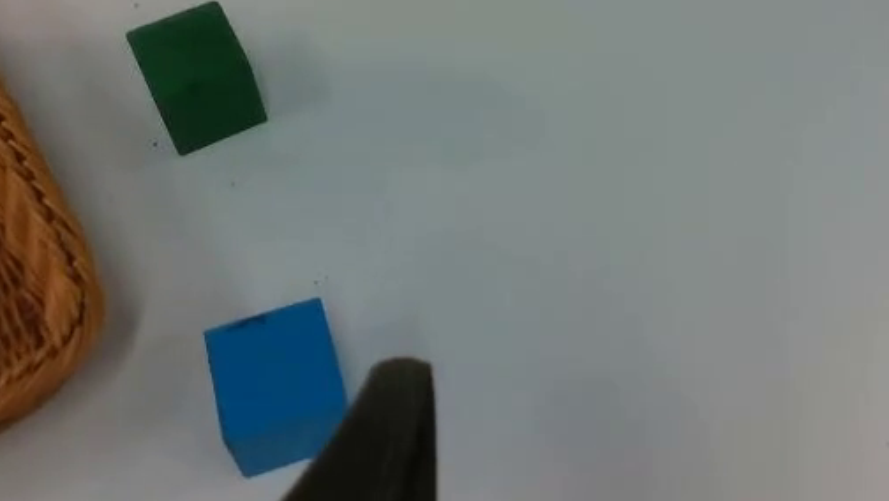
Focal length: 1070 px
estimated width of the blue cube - 0.049 m.
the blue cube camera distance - 0.439 m.
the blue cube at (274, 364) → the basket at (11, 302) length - 0.143 m.
